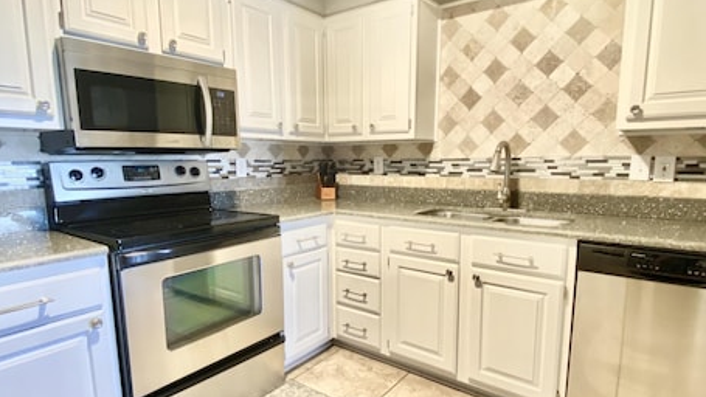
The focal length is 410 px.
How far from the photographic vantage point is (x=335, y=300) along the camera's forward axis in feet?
8.14

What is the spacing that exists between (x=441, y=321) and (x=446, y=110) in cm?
131

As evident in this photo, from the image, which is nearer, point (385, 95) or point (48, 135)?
point (48, 135)

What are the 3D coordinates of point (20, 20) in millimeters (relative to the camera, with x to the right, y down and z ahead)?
(-1212, -645, 1563)

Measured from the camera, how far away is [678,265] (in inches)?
57.2

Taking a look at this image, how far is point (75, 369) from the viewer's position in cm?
140

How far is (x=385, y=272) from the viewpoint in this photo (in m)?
2.25

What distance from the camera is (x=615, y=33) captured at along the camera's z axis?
2056 millimetres

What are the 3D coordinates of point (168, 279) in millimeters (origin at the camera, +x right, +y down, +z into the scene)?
(-735, 329, 1637)

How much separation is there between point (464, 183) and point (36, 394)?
2.24 meters

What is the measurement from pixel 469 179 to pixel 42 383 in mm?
2234

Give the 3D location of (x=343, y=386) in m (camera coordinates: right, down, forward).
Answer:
(-0.05, 0.99, 2.10)

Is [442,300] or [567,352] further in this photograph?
[442,300]

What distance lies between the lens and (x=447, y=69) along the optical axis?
261 centimetres

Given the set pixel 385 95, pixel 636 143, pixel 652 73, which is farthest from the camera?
pixel 385 95

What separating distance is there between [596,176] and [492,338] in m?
1.02

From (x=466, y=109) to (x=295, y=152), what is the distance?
122 cm

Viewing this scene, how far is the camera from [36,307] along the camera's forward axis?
1303 mm

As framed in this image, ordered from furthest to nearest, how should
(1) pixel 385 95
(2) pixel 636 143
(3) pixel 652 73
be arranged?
(1) pixel 385 95 → (2) pixel 636 143 → (3) pixel 652 73

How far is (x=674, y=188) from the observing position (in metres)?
1.92

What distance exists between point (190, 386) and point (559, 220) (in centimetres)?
191

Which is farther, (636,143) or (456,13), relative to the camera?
(456,13)

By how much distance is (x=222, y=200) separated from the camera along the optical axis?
2.52 metres
